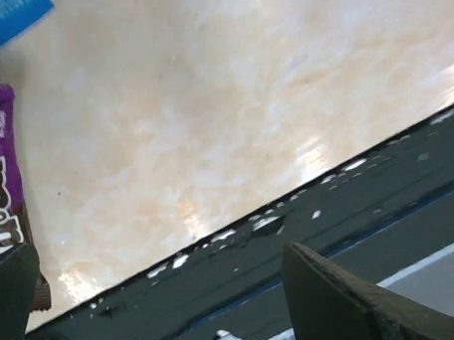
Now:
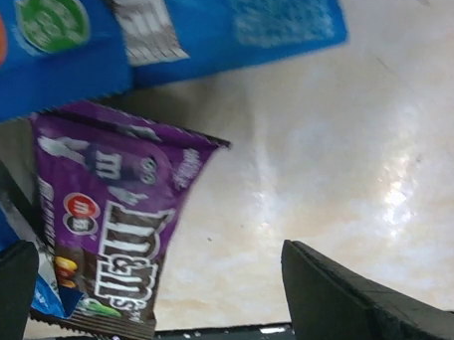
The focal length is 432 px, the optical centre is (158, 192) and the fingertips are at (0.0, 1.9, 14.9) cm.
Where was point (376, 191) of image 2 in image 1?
[151, 110]
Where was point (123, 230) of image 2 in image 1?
out of view
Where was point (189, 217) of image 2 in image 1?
[34, 176]
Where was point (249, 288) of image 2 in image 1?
[114, 234]
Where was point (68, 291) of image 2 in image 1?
out of view
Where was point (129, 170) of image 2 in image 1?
out of view
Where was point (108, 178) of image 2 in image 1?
out of view
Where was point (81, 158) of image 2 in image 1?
out of view
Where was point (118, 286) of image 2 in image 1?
out of view
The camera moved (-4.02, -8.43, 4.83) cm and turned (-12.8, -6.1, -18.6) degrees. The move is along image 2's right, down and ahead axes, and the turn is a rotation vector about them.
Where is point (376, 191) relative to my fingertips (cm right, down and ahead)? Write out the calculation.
Match in image 1: (151, 110)
Lens distortion: small
Without the rotation = (151, 110) rotated by (12.8, 6.1, 18.6) degrees = (243, 14)
Parallax in y = 14 - 191 = -177 px
Pixels from centre = 14 - 192 = -178 px
Depth = (focal length * move down - pixels from centre * move ahead) / parallax = (432 * (-8.43) - (-178) * 4.83) / (-177) = (-3641.76 - (-859.74)) / (-177) = -2782.02 / (-177) = 15.7 cm
Right of the camera = (x - centre x) * depth / focal length = (376 - 158) * 15.7 / 432 = 7.9 cm
Down from the camera = (y - centre y) * depth / focal length = (191 - 192) * 15.7 / 432 = 0.0 cm
From the fingertips = (right, down, depth) - fingertips = (7.9, 0.0, 15.7) - (0.0, 1.9, 14.9) = (7.9, -1.9, 0.8) cm
Between the fingers? no
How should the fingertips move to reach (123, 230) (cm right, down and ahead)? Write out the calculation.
Match in image 1: out of view, so can't triangulate
Depth ~ 15.0 cm
Right of the camera = (x - centre x) * depth / focal length = (123 - 158) * 15.0 / 432 = -1.2 cm
Down from the camera = (y - centre y) * depth / focal length = (230 - 192) * 15.0 / 432 = 1.3 cm
From the fingertips = (right, down, depth) - fingertips = (-1.2, 1.3, 15.0) - (0.0, 1.9, 14.9) = (-1.2, -0.6, 0.1) cm
Between the fingers? maybe
